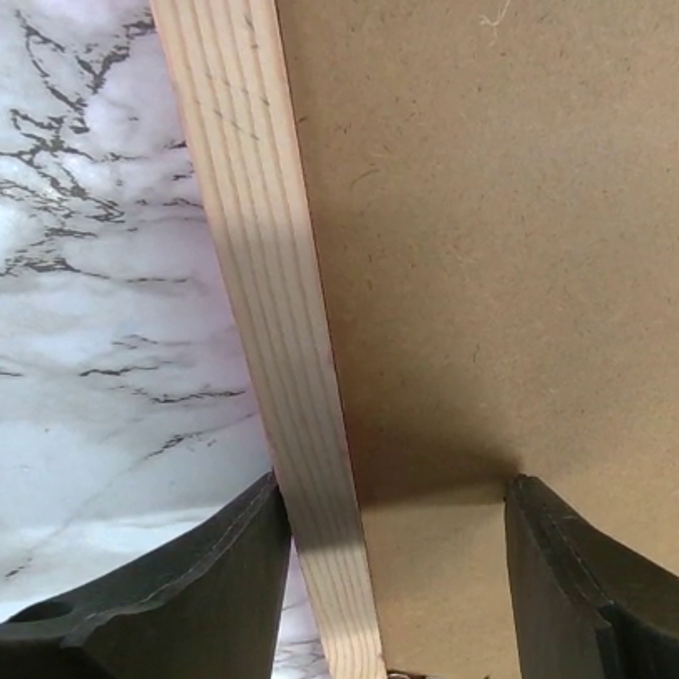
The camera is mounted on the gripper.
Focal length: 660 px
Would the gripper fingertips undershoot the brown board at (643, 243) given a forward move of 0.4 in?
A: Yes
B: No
A
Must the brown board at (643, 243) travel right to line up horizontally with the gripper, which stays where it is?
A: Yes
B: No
B
